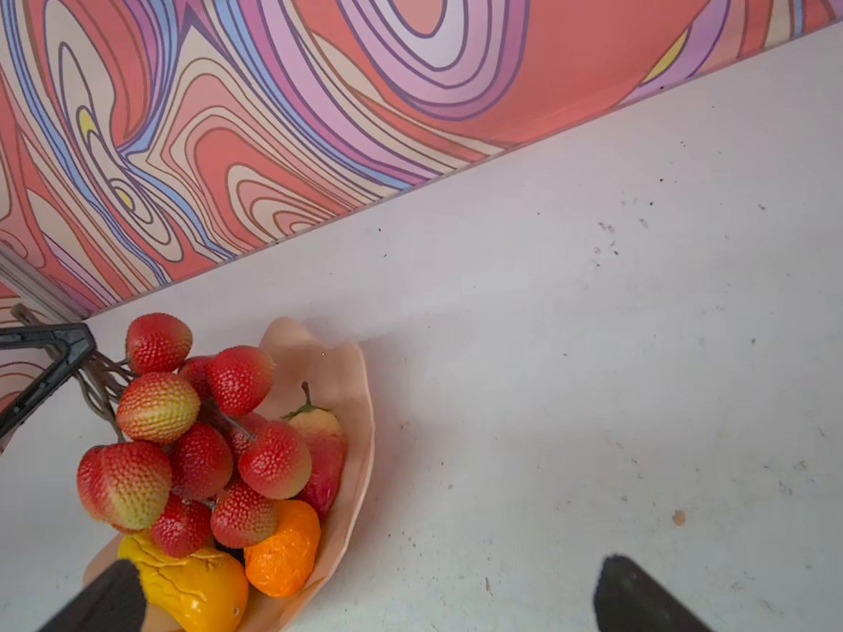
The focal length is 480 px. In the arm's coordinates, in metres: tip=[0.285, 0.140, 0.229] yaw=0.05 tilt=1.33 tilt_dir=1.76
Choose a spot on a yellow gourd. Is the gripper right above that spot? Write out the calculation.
Yellow gourd: at (197, 596)
Going straight down, the gripper lands: below the image
Offset right in the image: about -0.185 m
Offset up in the image: about 0.068 m
Image right, in the arm's axes = (cos(yaw), sin(yaw)) = (cos(0.05), sin(0.05)) = (0.999, 0.050)
Image up, in the arm's axes = (-sin(yaw), cos(yaw)) = (-0.050, 0.999)
Move = offset right * image right + offset up * image up = -0.185 * (0.999, 0.050) + 0.068 * (-0.050, 0.999) = (-0.188, 0.059) m
Goal = tip + move = (0.285, 0.140) + (-0.188, 0.059) = (0.097, 0.199) m
Length of the move = sqrt((-0.188)^2 + 0.059^2) = 0.197 m
Lined up (within 0.02 m)? 0.197 >= 0.02, so no
